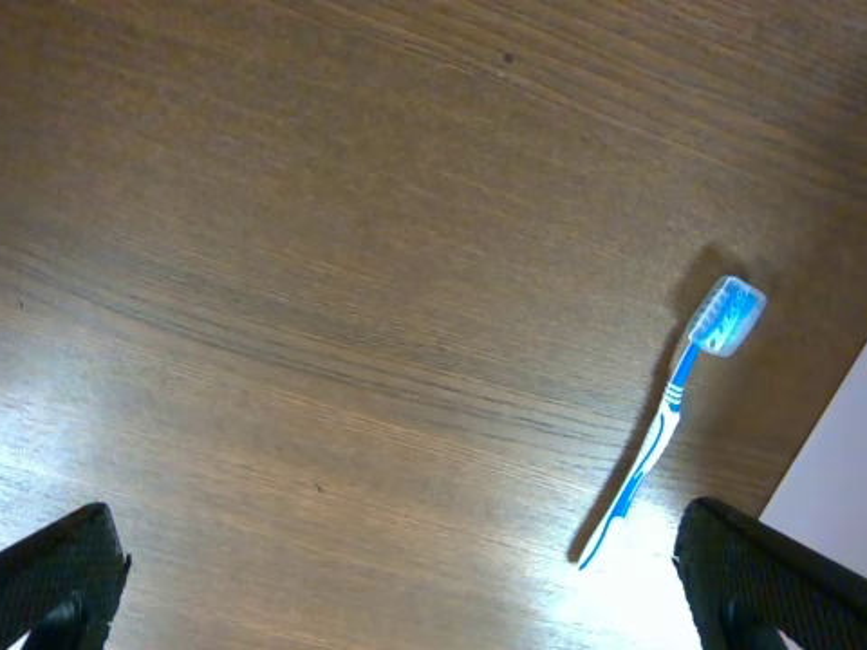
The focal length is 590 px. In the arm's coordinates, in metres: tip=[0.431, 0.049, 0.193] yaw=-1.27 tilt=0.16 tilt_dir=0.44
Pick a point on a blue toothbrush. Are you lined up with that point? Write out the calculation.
Blue toothbrush: at (732, 307)
Going straight down, the gripper lands at: (414, 273)
Gap right in the picture ≈ 0.151 m
Gap up in the picture ≈ -0.011 m
Picture right, in the arm's axes = (cos(yaw), sin(yaw)) = (cos(-1.27), sin(-1.27)) = (0.296, -0.955)
Picture up, in the arm's axes = (-sin(yaw), cos(yaw)) = (0.955, 0.296)
Move = gap right · picture right + gap up · picture up = 0.151 · (0.296, -0.955) + (-0.011) · (0.955, 0.296) = (0.034, -0.147) m
Target = tip + move = (0.431, 0.049) + (0.034, -0.147) = (0.465, -0.098) m
Distance to move = √(0.034² + (-0.147)²) = 0.151 m
Lined up (within 0.02 m)? 0.151 ≥ 0.02, so no
